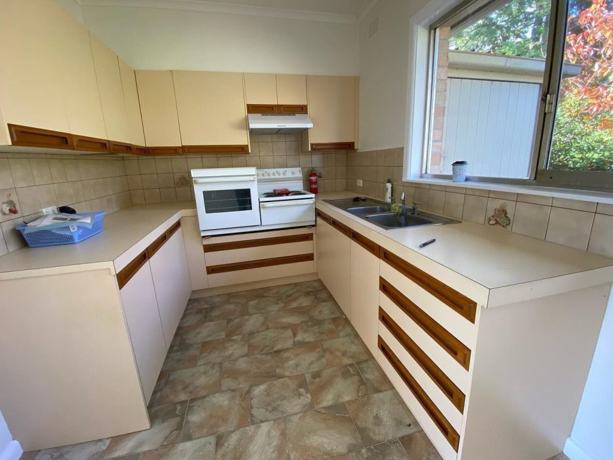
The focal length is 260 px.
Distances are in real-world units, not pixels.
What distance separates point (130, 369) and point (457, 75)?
277 cm

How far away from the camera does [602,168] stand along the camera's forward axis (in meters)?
1.03

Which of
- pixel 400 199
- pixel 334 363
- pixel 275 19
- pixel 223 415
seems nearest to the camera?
pixel 223 415

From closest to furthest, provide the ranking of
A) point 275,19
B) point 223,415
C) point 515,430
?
1. point 515,430
2. point 223,415
3. point 275,19

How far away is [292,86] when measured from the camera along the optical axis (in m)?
2.55

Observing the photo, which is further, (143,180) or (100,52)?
(143,180)

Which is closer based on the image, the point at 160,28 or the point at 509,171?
the point at 509,171

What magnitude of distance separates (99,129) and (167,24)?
1438mm

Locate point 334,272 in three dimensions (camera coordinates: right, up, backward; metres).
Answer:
(0.24, -0.36, -2.25)

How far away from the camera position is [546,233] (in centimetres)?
113

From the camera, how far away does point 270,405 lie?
1430 millimetres

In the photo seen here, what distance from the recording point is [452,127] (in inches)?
78.3

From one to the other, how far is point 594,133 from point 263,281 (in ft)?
8.25

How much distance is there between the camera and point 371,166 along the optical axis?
2571mm

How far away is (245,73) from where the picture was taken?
2.44 m

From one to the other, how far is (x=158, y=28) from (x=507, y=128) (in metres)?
3.09

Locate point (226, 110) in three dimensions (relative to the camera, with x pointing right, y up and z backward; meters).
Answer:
(-0.77, 1.15, -2.47)

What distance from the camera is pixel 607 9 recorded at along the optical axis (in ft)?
3.17

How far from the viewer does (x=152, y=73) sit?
2.30m

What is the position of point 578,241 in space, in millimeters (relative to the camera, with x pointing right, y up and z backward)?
(1071, -43, -1013)

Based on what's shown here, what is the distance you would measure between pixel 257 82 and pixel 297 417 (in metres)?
2.68

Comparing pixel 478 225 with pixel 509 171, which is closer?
pixel 478 225

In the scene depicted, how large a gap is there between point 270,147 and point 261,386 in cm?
230
